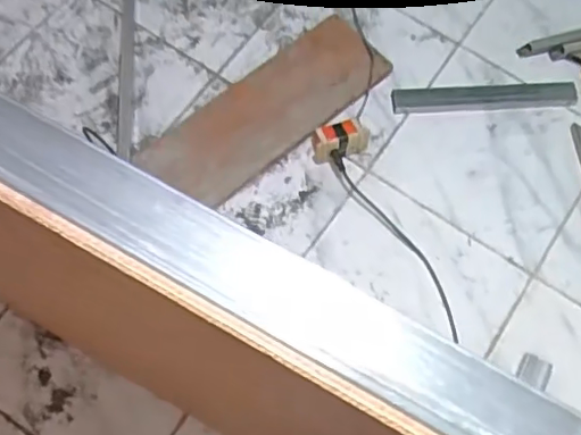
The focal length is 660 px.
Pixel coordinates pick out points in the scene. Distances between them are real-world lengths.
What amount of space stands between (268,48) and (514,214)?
2.030 feet

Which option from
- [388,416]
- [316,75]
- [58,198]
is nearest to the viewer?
[388,416]

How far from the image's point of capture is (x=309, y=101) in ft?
4.442

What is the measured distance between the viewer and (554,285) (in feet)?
4.106

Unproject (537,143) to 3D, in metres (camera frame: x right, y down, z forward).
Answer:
(0.500, -0.150, 1.348)

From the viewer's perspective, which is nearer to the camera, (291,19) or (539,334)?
(539,334)

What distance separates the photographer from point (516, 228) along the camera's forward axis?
129.2cm

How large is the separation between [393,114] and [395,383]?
1.069 metres

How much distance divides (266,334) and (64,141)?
6.62 inches

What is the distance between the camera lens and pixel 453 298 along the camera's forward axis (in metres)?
1.237

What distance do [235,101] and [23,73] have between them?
0.461 meters

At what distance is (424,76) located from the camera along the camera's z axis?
55.48 inches

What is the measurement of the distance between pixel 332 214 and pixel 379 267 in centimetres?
13.8

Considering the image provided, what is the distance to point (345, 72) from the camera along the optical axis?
1.371 m

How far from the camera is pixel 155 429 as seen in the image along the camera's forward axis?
1147mm

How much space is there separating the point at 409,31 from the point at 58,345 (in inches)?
37.86

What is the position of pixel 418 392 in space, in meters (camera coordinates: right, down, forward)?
(0.070, 0.095, 0.363)

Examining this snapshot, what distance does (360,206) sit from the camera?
1.304 meters

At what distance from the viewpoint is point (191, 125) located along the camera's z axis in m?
1.362

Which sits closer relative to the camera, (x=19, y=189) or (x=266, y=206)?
(x=19, y=189)

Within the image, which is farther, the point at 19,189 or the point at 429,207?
the point at 429,207

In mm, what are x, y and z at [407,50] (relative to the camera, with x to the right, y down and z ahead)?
(252, -360, 1431)

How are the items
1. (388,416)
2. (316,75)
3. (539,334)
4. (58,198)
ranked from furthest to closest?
(316,75) → (539,334) → (58,198) → (388,416)
